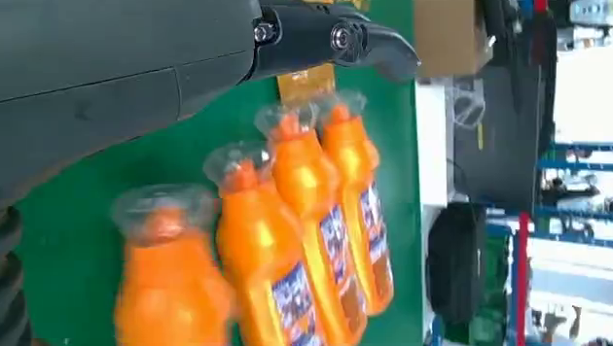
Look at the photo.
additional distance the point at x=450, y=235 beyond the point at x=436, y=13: 23.2 centimetres
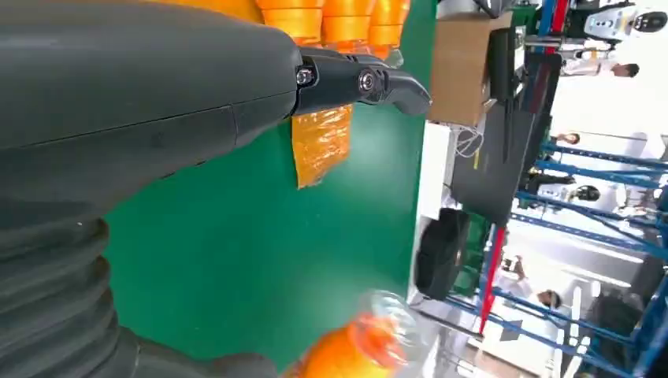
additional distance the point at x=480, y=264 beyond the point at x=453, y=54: 231.0 centimetres
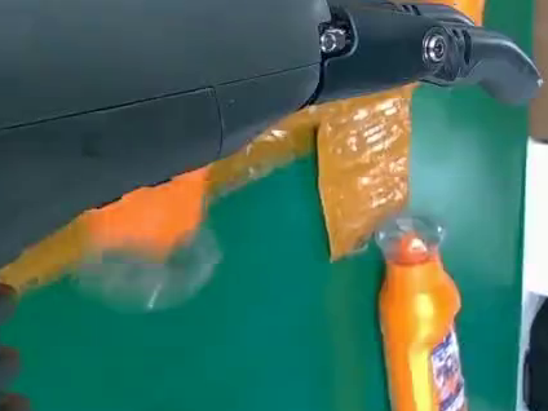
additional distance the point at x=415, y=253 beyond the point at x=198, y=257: 11.4 centimetres
